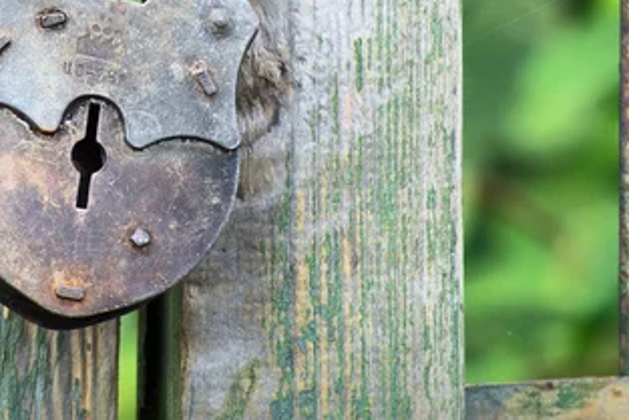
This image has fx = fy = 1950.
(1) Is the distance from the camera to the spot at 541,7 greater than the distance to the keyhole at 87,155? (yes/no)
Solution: Yes
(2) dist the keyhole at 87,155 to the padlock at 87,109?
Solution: Roughly 14mm.
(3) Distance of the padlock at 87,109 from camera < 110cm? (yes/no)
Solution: Yes
